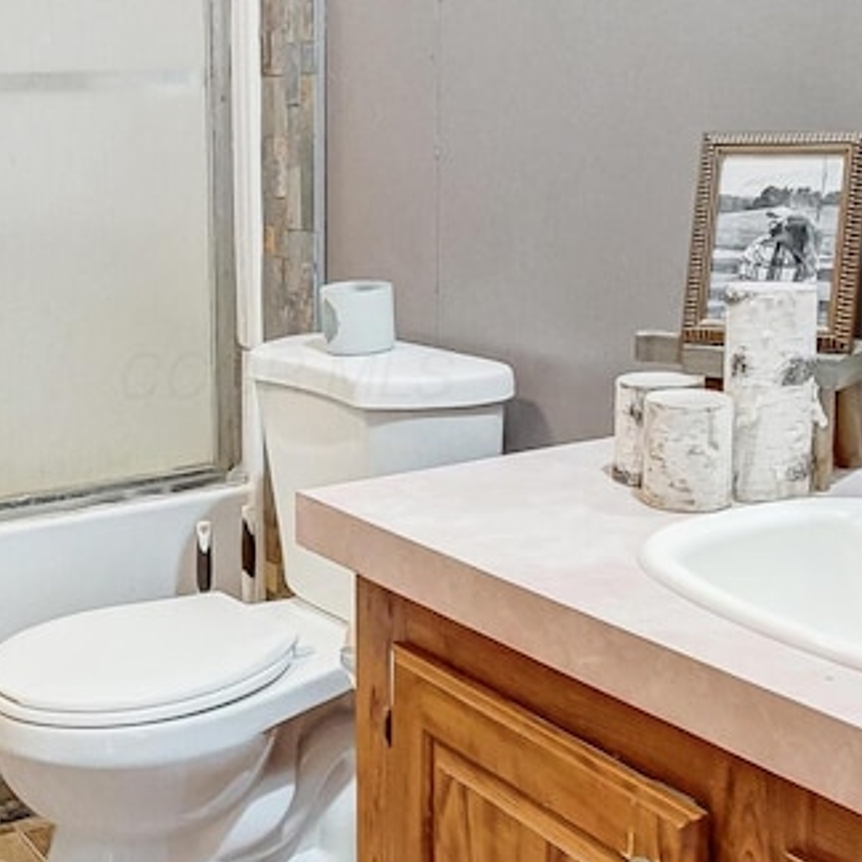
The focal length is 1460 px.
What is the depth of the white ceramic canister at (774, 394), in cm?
138.2
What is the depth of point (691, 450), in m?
1.36
